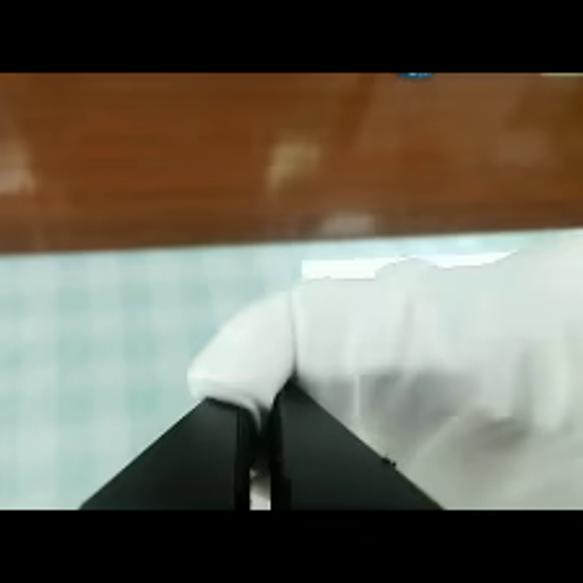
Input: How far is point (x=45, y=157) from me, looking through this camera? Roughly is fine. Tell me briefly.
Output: Roughly 91 cm.
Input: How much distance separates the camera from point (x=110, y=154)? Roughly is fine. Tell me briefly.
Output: Somewhere near 93 cm.
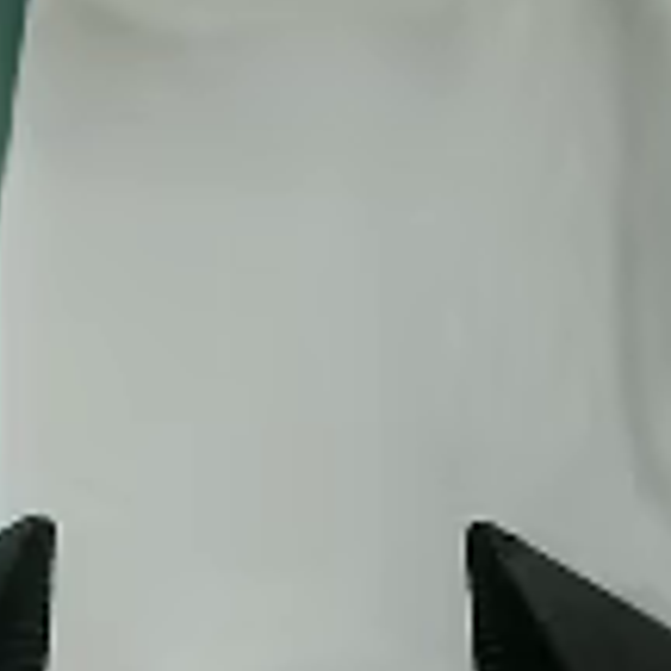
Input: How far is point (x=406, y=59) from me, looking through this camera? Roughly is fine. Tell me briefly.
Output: Roughly 30 cm.
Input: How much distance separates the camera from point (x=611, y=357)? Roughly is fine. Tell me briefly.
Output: Somewhere near 39 cm.
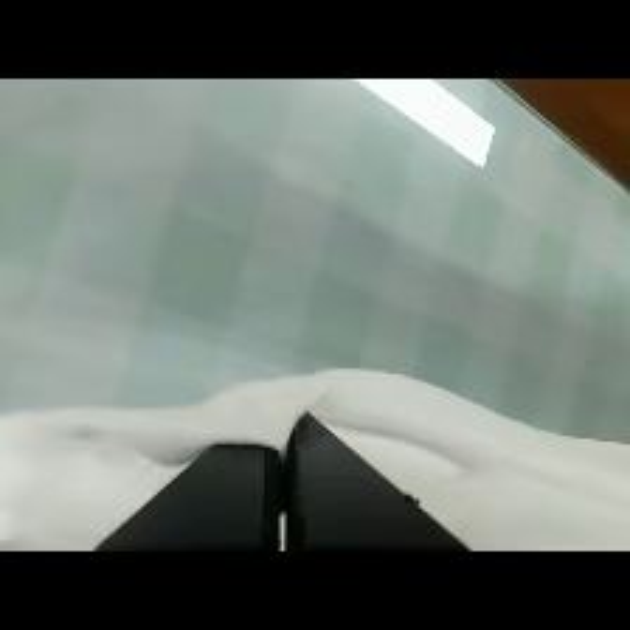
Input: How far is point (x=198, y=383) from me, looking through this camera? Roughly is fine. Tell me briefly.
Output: Roughly 28 cm.
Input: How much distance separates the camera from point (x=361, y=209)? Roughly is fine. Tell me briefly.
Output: Somewhere near 33 cm.
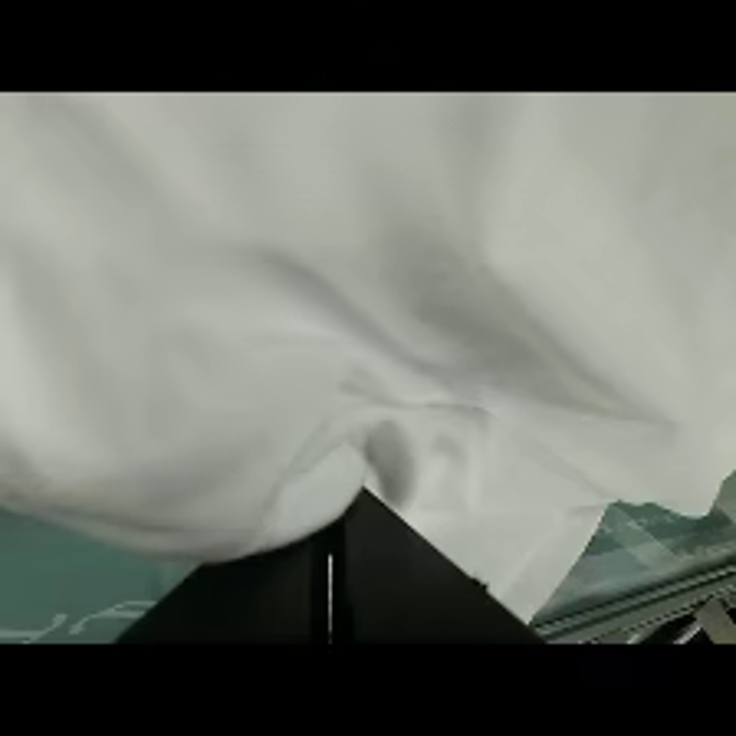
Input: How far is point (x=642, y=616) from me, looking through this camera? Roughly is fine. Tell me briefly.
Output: Roughly 45 cm.
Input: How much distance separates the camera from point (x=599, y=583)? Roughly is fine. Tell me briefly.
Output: Somewhere near 36 cm.
